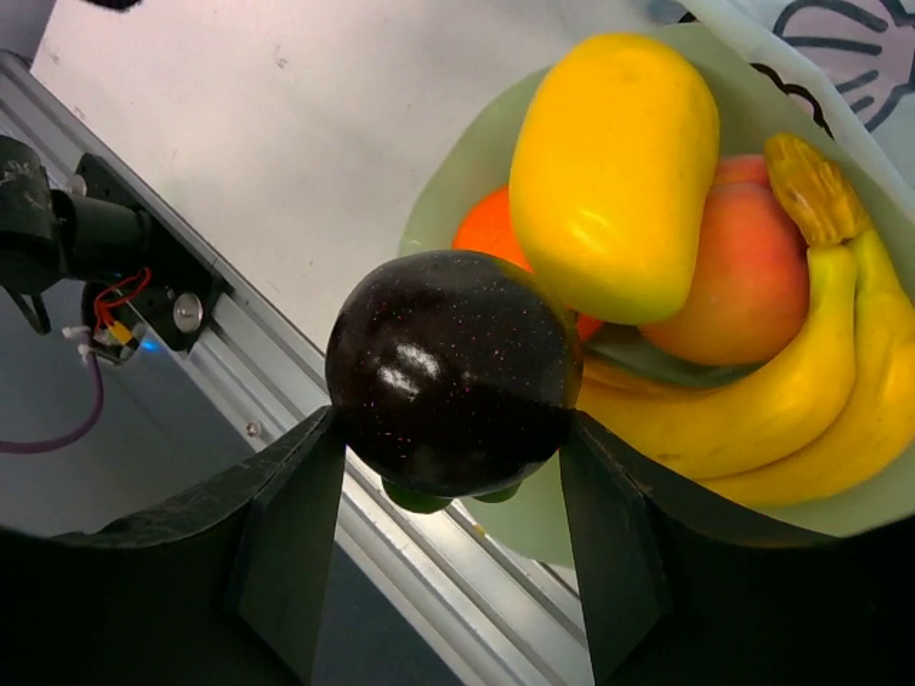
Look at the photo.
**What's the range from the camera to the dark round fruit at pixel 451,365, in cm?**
12.0 cm

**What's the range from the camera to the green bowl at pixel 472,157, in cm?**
26.0 cm

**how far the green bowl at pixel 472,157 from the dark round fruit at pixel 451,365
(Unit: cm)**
16.6 cm

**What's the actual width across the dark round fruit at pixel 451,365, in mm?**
57 mm

